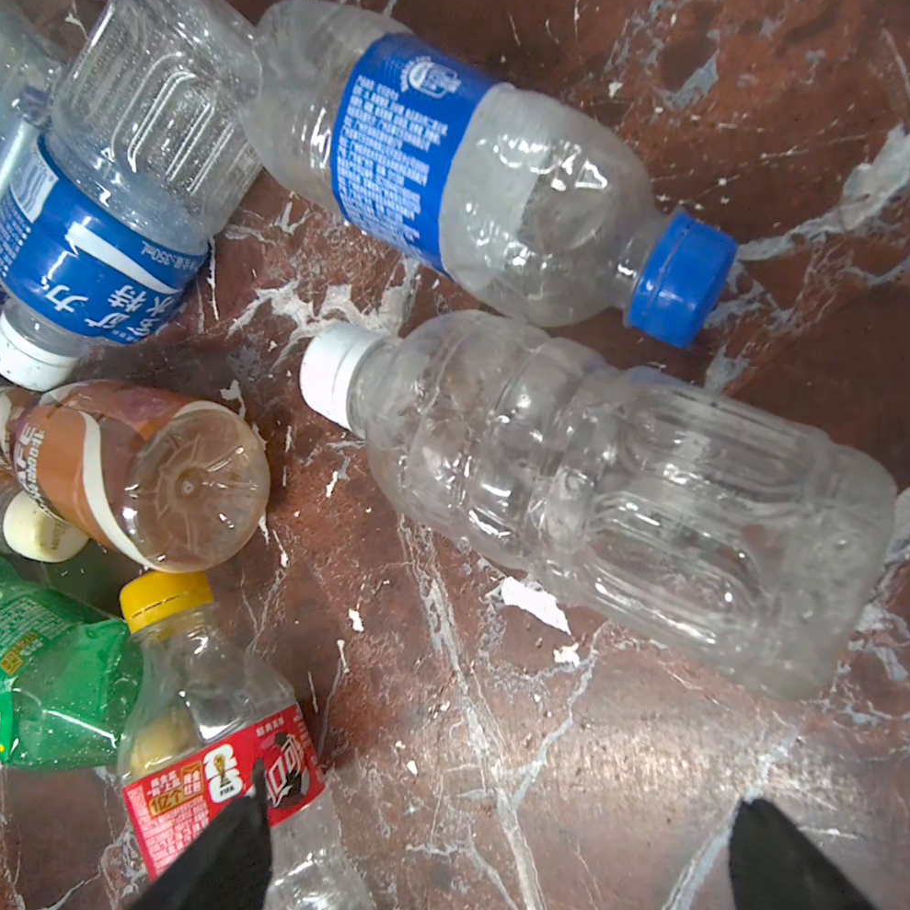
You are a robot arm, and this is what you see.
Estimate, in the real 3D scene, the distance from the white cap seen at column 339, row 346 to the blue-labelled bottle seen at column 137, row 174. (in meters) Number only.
0.098

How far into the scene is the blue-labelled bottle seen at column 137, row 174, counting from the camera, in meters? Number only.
0.213

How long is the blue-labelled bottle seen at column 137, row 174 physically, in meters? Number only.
0.162

